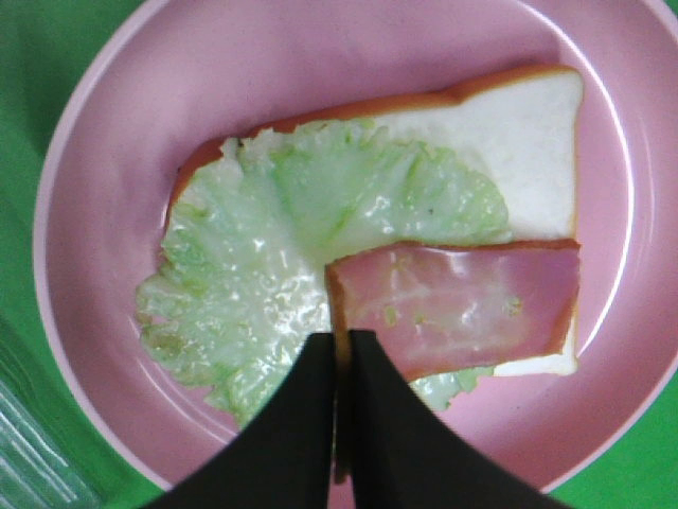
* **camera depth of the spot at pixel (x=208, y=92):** 15.1 centimetres
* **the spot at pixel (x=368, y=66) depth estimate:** 15.7 centimetres
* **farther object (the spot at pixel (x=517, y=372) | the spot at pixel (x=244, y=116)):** the spot at pixel (x=517, y=372)
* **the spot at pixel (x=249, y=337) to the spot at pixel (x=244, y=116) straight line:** 6.9 centimetres
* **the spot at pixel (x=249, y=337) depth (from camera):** 16.8 centimetres
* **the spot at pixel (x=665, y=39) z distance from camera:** 14.5 centimetres
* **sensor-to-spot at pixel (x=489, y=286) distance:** 15.7 centimetres
